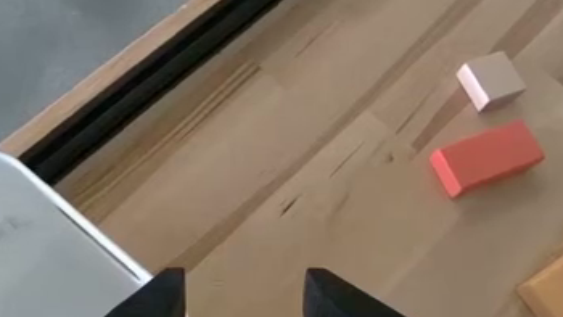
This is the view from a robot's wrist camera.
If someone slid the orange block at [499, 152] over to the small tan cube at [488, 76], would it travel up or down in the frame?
up
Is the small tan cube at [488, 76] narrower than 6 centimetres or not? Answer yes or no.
yes
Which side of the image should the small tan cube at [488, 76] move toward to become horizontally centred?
left
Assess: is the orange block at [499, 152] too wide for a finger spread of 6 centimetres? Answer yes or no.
no
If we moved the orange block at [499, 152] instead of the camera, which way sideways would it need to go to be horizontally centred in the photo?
left
